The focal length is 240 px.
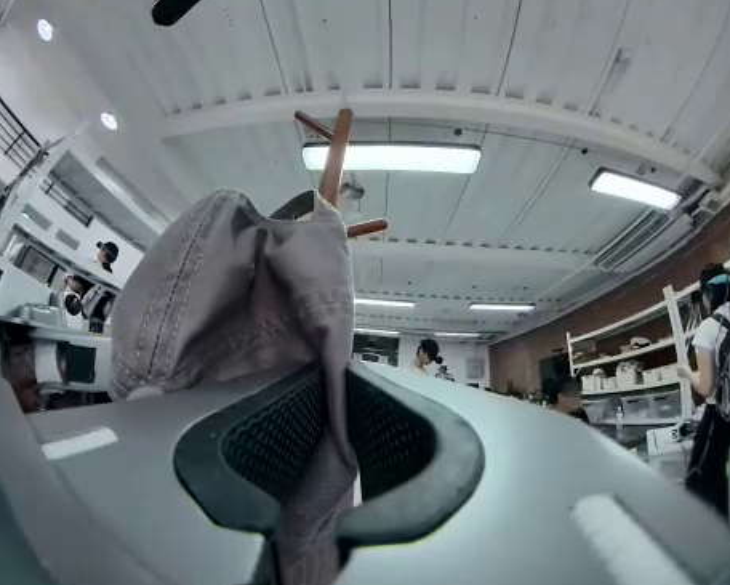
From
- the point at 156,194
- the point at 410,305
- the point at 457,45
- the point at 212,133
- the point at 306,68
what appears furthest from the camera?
the point at 410,305

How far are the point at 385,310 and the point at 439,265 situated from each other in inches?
64.24

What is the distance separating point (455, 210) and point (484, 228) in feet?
1.754

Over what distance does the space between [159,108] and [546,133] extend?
3.315m

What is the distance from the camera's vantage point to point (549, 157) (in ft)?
5.392

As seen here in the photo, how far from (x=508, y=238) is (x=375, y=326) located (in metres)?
3.090

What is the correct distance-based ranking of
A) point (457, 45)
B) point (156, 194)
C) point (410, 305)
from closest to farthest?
point (457, 45) → point (156, 194) → point (410, 305)

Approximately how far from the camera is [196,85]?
3.824ft

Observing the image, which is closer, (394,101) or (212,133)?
(394,101)

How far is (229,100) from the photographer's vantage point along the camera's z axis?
52.46 inches

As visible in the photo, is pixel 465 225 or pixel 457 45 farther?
pixel 465 225

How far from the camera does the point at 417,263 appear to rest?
12.035ft

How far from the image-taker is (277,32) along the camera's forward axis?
891 millimetres

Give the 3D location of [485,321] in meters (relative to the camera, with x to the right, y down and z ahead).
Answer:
(2.799, 0.723, 5.514)

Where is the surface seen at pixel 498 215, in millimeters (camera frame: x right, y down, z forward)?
(1509, -799, 2475)

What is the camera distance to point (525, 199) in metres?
2.180

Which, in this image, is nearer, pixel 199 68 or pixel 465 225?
pixel 199 68

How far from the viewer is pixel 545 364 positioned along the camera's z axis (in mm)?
4754

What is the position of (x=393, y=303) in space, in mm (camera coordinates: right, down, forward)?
(508, 207, 4450)

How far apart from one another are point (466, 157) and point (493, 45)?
2.418 ft

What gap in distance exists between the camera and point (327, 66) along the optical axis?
113.5 centimetres

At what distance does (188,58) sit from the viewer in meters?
0.939

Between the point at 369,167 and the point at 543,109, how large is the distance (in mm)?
1327
